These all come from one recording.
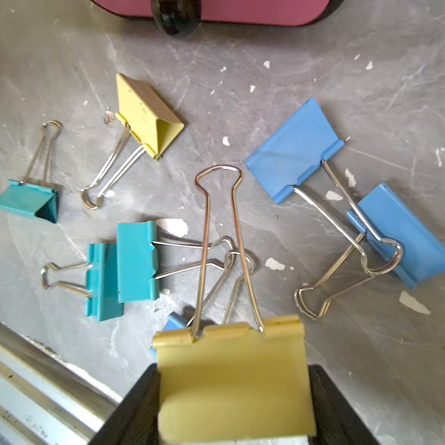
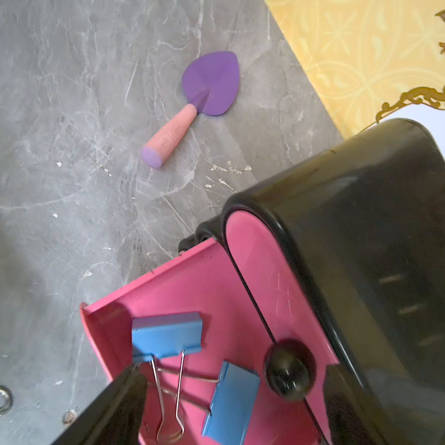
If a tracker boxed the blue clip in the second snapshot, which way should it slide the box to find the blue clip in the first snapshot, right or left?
right

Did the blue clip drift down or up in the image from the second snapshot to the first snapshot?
up

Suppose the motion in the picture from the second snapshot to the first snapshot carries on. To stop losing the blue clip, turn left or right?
right

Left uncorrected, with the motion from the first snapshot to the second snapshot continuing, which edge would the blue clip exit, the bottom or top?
bottom

